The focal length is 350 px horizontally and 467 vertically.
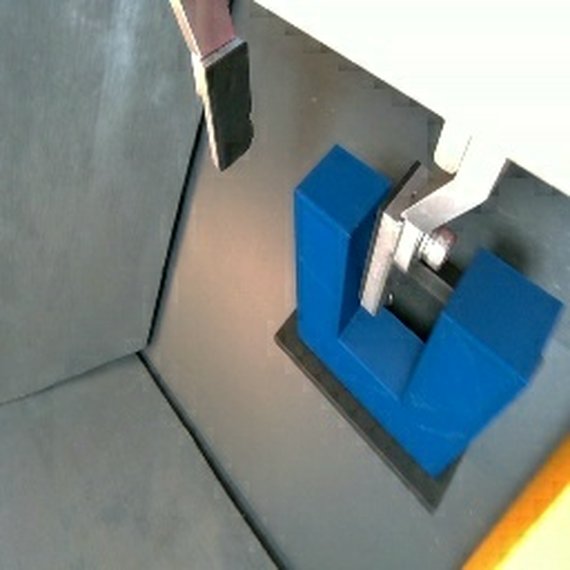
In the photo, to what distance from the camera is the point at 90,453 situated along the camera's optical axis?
34.8 centimetres

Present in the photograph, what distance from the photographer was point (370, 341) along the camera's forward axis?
18.8 cm

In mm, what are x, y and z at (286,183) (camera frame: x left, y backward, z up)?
(-6, -263, 57)

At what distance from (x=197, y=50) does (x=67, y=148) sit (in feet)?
0.75

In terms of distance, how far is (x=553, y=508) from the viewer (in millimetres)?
155

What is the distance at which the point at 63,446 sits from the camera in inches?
13.86

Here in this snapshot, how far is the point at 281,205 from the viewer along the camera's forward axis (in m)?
0.27

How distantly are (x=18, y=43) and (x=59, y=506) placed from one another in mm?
306

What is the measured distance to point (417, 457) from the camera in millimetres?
190

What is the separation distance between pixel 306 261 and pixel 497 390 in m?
0.09

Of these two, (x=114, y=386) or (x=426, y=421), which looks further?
(x=114, y=386)

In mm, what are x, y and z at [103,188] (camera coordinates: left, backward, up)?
(157, -309, 65)

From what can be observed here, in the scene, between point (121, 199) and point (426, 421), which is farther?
point (121, 199)

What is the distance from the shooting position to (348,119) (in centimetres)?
23.1

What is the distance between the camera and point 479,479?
205mm

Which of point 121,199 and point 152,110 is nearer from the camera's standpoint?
point 152,110

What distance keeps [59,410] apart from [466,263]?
15.69 inches
